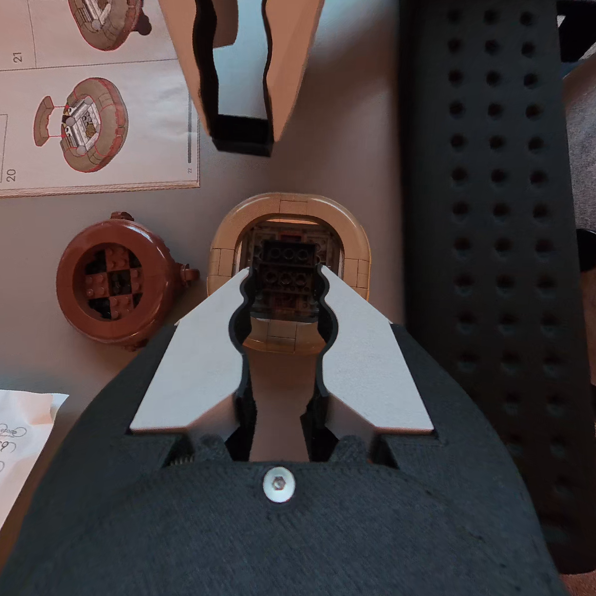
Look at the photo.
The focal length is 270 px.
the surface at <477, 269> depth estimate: 16 centimetres
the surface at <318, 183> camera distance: 19 centimetres
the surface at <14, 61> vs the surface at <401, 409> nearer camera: the surface at <401, 409>
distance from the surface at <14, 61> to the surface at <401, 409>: 34 centimetres
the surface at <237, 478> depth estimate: 5 centimetres
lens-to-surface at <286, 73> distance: 12 centimetres
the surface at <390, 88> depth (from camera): 20 centimetres
